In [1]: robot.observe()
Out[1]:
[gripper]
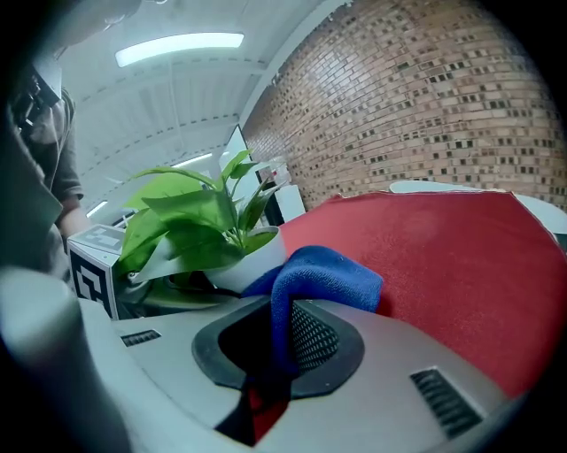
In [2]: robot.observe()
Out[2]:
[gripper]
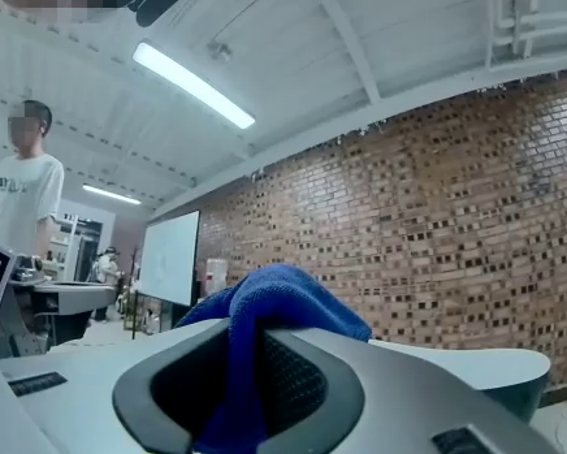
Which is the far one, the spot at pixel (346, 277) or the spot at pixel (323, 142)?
The spot at pixel (323, 142).

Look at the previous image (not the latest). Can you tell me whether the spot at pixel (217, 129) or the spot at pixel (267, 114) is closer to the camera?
The spot at pixel (267, 114).

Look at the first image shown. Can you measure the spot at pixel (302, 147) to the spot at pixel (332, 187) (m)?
0.7 meters.

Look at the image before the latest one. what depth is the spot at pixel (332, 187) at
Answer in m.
1.7 meters.

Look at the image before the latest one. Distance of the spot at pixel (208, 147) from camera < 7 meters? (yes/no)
Yes.

